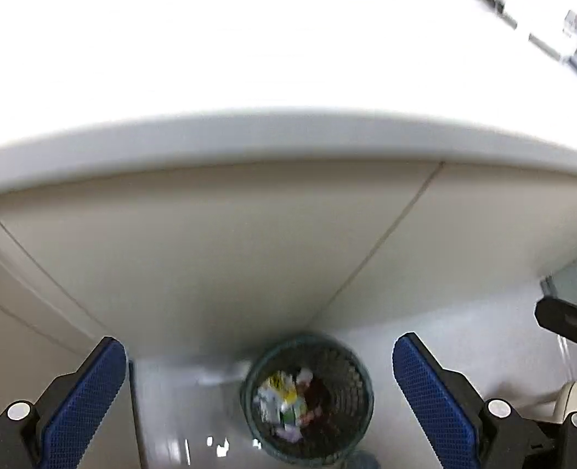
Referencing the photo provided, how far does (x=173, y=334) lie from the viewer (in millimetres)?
568

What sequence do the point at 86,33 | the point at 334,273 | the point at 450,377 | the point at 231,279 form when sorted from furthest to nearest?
the point at 334,273
the point at 231,279
the point at 86,33
the point at 450,377

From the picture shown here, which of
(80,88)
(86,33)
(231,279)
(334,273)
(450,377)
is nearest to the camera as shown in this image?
(450,377)

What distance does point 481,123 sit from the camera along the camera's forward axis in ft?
0.685

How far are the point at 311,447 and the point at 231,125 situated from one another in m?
0.766

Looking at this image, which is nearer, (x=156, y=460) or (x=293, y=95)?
(x=293, y=95)

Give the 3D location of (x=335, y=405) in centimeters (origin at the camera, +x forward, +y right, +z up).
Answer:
(74.8, 12.4, -41.3)

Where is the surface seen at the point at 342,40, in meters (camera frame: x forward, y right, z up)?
(0.215, 0.042, 0.140)

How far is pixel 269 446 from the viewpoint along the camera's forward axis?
22.07 inches

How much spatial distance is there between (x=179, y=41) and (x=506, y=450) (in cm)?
24.2

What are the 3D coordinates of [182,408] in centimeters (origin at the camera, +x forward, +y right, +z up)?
(78.2, -27.5, -46.2)

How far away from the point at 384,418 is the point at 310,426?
259 millimetres

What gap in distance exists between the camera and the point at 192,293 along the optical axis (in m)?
0.410

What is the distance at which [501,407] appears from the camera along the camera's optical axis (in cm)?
6.6

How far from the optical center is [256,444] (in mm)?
770

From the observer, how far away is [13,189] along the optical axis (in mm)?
173

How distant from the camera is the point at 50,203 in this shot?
0.203m

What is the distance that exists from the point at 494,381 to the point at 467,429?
4.086 feet

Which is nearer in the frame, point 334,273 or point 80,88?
point 80,88

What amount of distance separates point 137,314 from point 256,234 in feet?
0.838

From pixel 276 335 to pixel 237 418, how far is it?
28.5cm

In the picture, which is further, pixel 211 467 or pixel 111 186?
pixel 211 467

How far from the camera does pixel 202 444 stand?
742 mm
